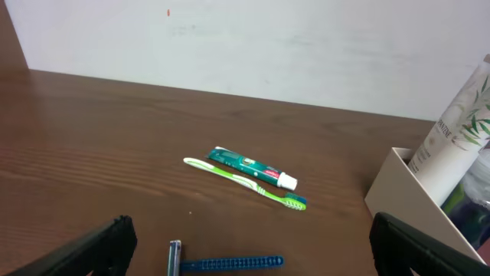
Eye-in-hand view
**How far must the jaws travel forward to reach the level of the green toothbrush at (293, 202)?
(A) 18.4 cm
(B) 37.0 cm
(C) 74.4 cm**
(A) 18.4 cm

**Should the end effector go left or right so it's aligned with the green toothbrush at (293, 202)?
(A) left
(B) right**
(B) right

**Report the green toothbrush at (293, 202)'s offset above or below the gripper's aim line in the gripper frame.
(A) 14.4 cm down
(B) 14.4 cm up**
(A) 14.4 cm down

